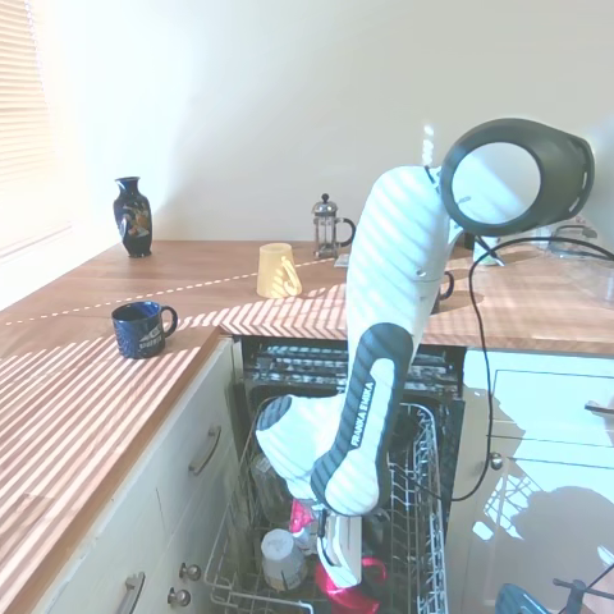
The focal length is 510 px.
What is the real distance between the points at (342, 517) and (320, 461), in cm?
17.3
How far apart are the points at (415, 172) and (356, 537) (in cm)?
53.3
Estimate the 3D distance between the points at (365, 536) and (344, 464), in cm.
32.4
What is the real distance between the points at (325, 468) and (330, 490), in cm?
2.6
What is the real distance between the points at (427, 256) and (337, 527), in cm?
40.8
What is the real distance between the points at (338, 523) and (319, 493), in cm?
12.6
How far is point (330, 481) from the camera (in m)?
0.61
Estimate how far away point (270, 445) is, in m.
0.71
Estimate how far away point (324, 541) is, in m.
0.70
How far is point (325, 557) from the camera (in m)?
0.69
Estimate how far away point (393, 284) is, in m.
0.57
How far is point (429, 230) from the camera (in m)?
0.55
